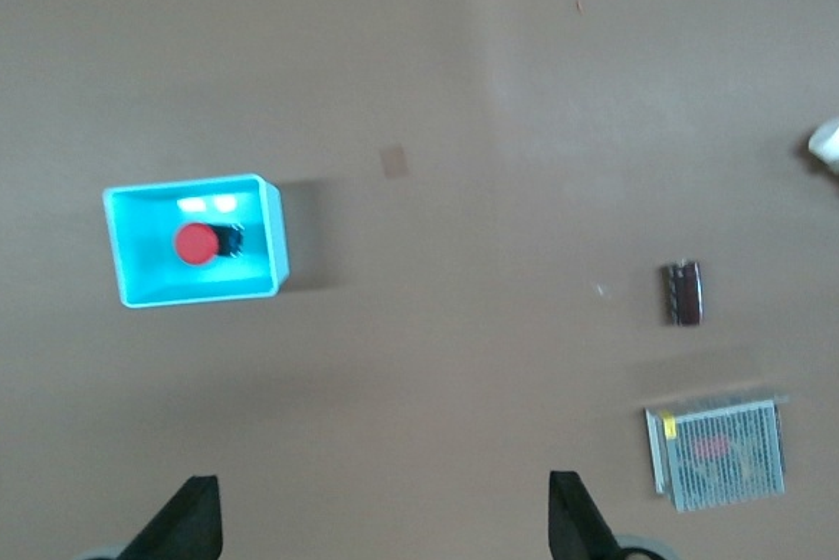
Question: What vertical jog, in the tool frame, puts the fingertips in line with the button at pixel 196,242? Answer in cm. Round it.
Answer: Moving 6cm up aligns it.

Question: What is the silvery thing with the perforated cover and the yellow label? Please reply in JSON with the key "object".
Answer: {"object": "a metal-cased electronic unit that looks like a power supply"}

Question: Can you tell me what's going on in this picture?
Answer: Seen from above, a plain brownish-grey surface holds a bright blue container with a red-topped item in it, a small dark cylinder, a metal box with a perforated cover and part of a white object, with two black gripper fingers at the bottom edge.

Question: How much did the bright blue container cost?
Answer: I can't tell its price from the photo.

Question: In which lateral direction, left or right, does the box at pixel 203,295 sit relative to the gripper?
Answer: It's left for the box at pixel 203,295.

